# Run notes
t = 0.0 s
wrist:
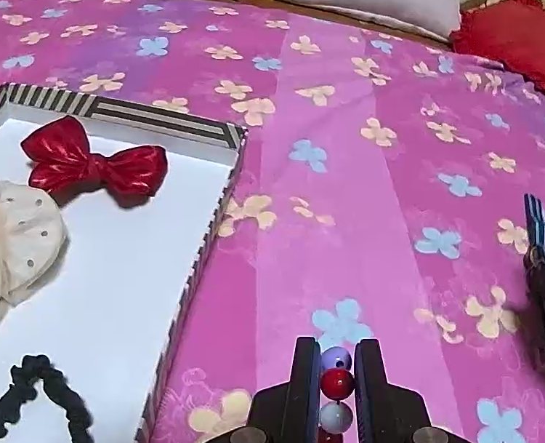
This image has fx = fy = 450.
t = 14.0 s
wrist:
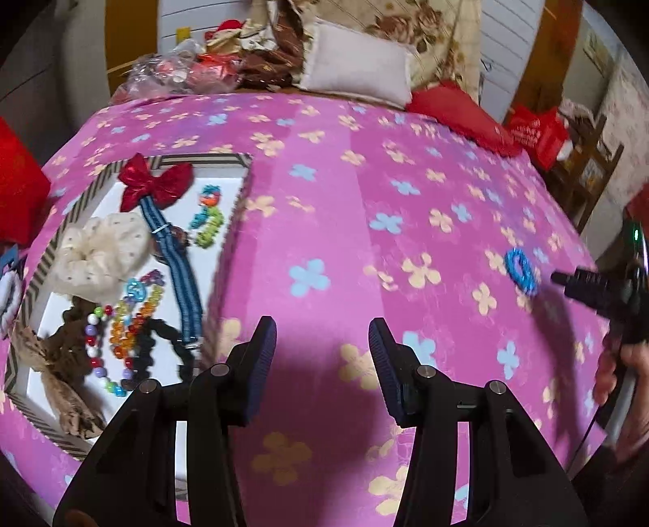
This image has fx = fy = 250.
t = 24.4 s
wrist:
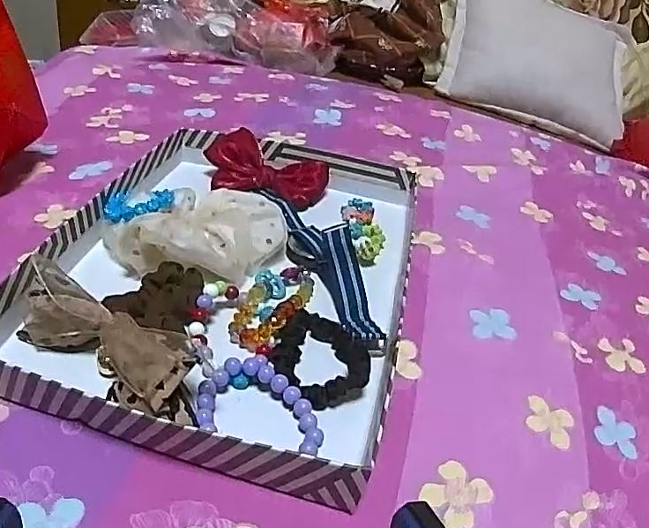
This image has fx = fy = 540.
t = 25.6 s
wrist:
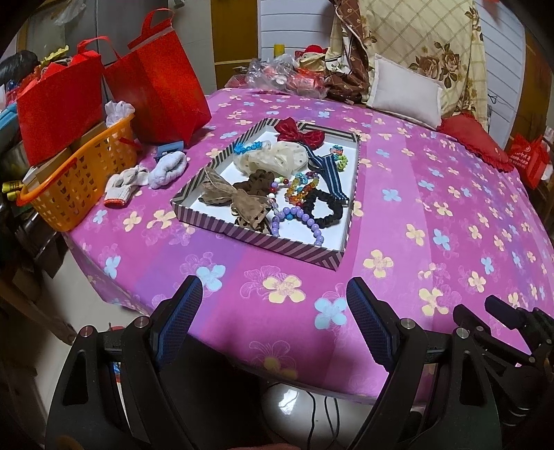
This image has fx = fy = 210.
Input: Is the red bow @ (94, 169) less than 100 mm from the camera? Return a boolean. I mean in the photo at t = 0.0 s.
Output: False
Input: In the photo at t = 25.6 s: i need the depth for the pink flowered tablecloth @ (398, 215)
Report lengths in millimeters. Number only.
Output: 295
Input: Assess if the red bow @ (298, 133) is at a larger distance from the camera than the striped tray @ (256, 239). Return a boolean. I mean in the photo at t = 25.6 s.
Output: True
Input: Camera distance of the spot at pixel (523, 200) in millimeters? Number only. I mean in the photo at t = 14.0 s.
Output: 430
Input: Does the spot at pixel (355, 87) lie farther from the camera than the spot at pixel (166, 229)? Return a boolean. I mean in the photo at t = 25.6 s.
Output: True
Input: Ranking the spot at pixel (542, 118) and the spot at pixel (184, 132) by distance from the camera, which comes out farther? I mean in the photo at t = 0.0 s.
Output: spot at pixel (542, 118)
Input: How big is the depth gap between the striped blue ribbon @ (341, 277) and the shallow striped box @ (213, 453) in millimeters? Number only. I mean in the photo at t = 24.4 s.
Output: 135
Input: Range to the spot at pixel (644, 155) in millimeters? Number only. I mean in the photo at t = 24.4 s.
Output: 901
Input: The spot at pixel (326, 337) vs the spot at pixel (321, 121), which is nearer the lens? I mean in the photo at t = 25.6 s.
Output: spot at pixel (326, 337)
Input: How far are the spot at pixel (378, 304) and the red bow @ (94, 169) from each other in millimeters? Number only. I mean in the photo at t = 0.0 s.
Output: 211
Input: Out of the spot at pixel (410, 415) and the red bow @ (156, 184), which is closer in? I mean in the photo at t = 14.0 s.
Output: spot at pixel (410, 415)
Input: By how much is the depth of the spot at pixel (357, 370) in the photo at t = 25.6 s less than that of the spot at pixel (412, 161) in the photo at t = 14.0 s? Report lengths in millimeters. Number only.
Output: 243
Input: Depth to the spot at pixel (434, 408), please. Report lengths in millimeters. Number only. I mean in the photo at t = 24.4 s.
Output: 303
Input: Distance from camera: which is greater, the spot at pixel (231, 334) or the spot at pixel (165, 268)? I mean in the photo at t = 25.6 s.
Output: spot at pixel (165, 268)
